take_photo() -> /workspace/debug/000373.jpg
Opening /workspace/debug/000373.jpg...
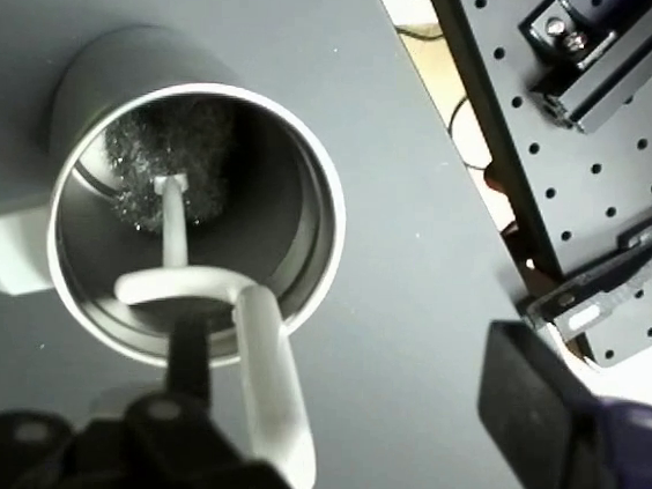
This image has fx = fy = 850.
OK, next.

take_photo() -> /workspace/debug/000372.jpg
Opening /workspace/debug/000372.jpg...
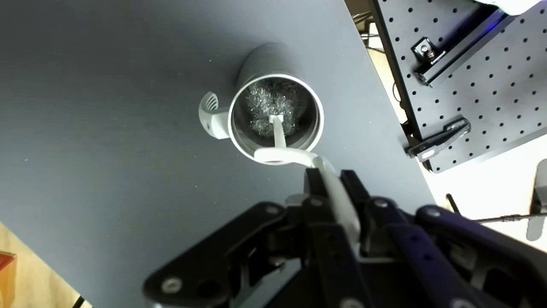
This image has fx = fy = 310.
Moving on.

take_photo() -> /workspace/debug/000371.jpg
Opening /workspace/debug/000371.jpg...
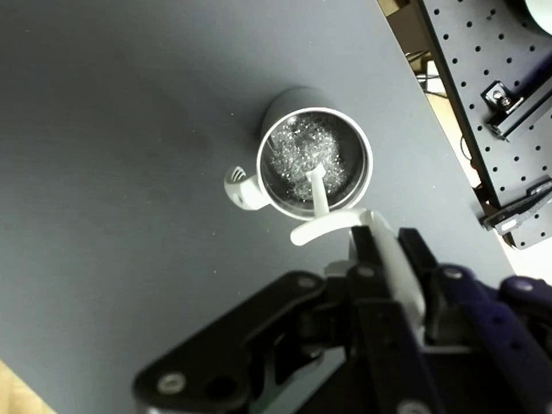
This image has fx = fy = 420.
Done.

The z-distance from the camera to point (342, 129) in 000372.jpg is 52.5 cm.
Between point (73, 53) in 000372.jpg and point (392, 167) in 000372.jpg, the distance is 54.3 cm.
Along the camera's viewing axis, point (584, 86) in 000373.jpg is 48.2 cm out.
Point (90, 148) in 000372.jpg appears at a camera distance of 52.2 cm.
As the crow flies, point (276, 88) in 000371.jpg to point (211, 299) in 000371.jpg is 30.3 cm.
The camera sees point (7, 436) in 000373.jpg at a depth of 10.8 cm.
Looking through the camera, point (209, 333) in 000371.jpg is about 10.0 cm away.
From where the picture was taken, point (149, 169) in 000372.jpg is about 54.0 cm away.
